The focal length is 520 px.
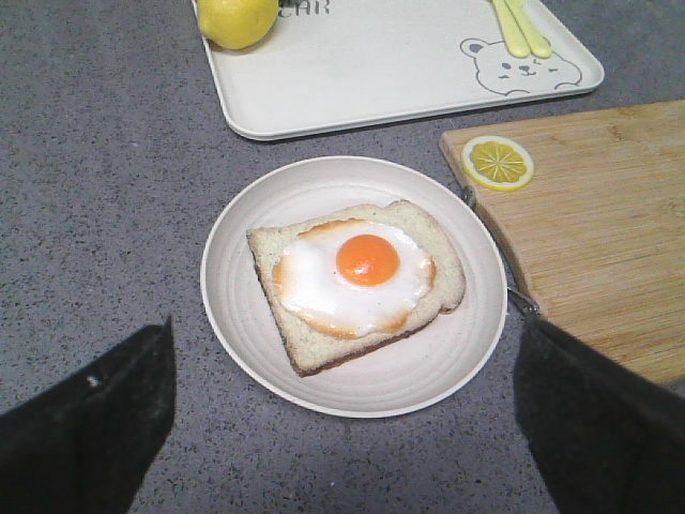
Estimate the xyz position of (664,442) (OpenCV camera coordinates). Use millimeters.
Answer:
(41, 27, 67)

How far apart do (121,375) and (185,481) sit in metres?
0.232

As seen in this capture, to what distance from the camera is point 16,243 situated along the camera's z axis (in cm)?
35.7

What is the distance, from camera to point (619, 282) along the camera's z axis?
1.217 ft

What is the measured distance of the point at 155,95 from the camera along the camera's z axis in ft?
1.507

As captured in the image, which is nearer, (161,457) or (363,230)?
(161,457)

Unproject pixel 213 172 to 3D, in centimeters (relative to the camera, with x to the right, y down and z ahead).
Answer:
(-10.2, -4.7, 41.2)

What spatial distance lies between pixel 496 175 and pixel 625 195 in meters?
0.105

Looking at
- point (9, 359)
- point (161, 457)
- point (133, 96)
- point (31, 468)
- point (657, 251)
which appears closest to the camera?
point (31, 468)

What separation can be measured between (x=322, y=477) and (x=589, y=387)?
0.785ft

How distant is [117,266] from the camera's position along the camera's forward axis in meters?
0.354

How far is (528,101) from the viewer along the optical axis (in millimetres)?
498

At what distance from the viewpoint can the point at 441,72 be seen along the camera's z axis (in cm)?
51.5

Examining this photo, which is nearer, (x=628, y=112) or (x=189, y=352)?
(x=189, y=352)

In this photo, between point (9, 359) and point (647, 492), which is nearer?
point (647, 492)

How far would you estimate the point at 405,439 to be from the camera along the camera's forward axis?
0.303m

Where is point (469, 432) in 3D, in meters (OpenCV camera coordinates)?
(0.074, 0.116, 0.309)

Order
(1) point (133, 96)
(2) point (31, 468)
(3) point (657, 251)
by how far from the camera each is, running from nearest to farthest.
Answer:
1. (2) point (31, 468)
2. (3) point (657, 251)
3. (1) point (133, 96)

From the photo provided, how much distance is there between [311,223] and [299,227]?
10 mm

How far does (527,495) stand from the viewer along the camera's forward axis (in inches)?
11.47

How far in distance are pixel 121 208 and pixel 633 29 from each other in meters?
0.572

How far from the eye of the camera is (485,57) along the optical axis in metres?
0.536

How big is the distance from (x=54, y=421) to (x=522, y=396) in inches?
3.07
